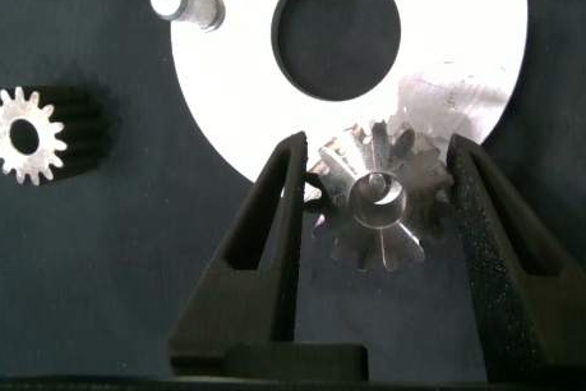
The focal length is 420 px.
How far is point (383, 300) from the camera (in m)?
0.180
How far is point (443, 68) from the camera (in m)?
0.151
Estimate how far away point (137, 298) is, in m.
0.205
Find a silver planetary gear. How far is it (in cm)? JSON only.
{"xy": [45, 137], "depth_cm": 17.1}
